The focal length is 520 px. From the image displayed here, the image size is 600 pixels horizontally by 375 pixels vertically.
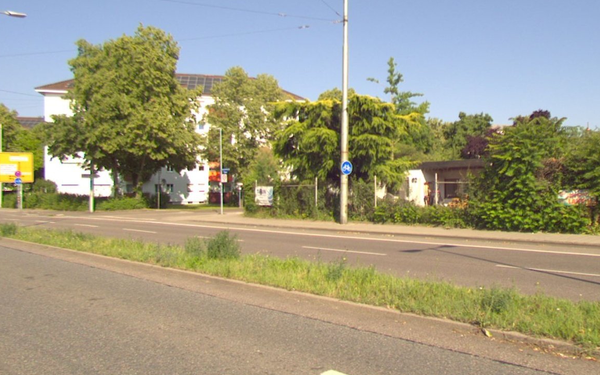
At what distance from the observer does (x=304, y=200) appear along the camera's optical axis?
27.8 metres

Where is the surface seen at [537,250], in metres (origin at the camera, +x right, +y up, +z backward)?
(5.93, -1.54, -12.26)

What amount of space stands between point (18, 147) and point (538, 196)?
227 feet

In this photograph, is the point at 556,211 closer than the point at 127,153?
Yes

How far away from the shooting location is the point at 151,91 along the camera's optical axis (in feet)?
150

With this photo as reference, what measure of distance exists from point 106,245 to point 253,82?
1770 inches

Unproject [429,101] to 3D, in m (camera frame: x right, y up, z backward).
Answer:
(10.99, 7.04, -42.63)

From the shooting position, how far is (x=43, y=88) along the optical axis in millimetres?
67370

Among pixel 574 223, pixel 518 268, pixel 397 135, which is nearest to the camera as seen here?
pixel 518 268

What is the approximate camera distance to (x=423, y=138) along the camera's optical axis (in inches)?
2676

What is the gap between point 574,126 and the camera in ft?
56.3

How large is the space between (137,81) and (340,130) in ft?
79.9

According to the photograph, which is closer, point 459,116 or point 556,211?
point 556,211

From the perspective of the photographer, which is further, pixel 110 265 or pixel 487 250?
pixel 487 250

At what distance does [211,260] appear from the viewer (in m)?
9.63

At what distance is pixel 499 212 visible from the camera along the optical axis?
17.7 m

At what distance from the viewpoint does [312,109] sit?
24679 millimetres

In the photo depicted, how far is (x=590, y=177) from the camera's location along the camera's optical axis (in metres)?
16.3

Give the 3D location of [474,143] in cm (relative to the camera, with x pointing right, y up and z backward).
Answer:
(1826, 448, -5199)

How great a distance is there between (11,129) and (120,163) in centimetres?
2906

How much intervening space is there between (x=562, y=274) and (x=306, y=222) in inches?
653

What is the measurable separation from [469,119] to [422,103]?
55.5 ft

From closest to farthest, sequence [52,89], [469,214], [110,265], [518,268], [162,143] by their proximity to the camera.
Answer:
1. [518,268]
2. [110,265]
3. [469,214]
4. [162,143]
5. [52,89]
